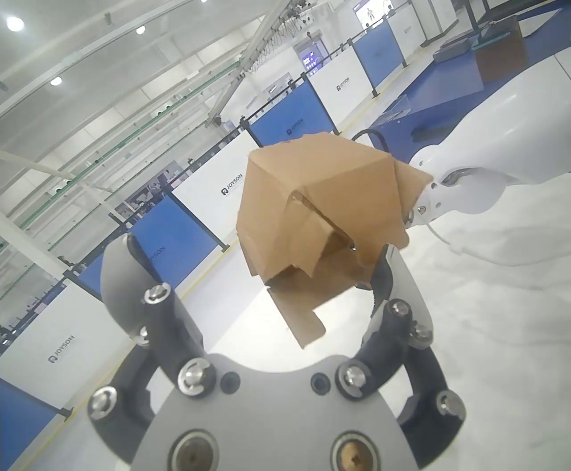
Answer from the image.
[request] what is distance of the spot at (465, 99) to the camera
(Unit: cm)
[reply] It's about 40 centimeters away.
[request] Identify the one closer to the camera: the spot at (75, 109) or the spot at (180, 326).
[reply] The closer one is the spot at (180, 326).
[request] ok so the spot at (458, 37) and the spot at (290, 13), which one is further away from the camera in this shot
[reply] It would be the spot at (290, 13).
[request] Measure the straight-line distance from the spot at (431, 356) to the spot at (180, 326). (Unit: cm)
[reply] 9 centimeters
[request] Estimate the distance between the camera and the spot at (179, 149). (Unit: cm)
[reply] Approximately 503 centimeters.
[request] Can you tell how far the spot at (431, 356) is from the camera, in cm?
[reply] 7 centimeters or so.
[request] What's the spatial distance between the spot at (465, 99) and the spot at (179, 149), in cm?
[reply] I get 565 centimeters.
